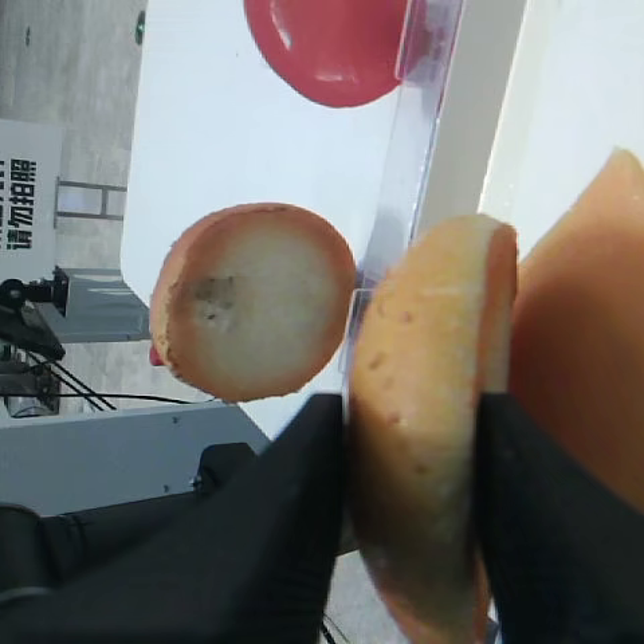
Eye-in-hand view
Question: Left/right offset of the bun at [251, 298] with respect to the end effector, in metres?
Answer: left 0.070 m

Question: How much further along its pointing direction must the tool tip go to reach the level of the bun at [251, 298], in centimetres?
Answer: 16.8 cm

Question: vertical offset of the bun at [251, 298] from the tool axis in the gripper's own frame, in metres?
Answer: down 0.038 m

